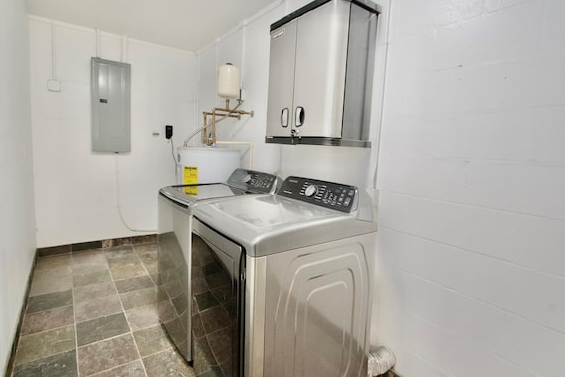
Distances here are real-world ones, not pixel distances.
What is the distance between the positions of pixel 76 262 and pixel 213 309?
2451mm

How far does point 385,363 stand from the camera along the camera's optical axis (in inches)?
57.7

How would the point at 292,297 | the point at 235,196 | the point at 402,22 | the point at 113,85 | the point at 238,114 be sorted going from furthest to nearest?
1. the point at 113,85
2. the point at 238,114
3. the point at 235,196
4. the point at 402,22
5. the point at 292,297

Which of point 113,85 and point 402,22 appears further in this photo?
point 113,85

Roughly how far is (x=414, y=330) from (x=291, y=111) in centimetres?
127

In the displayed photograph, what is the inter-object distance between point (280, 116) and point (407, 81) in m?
0.70

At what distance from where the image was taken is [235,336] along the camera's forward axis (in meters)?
1.14

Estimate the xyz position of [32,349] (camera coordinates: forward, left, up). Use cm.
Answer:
(180, 147, -95)

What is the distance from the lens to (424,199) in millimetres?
1317

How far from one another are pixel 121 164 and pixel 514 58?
356 cm

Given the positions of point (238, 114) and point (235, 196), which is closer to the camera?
point (235, 196)

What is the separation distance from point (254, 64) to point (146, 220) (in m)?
2.31

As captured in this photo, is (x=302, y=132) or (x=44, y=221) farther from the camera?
(x=44, y=221)

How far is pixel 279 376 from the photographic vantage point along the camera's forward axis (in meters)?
1.16

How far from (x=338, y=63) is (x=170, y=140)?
9.16 ft

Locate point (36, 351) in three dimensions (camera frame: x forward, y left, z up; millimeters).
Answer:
(1781, 1434, -950)

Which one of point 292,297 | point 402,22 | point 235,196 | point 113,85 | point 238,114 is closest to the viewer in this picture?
point 292,297

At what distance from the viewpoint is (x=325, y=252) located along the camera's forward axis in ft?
4.09

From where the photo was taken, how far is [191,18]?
2.61m

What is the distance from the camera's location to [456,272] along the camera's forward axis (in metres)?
1.22

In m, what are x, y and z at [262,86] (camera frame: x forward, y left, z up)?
(2.38, 0.16, 0.83)

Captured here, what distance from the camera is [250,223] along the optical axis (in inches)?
47.2

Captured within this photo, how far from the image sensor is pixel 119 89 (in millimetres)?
3218
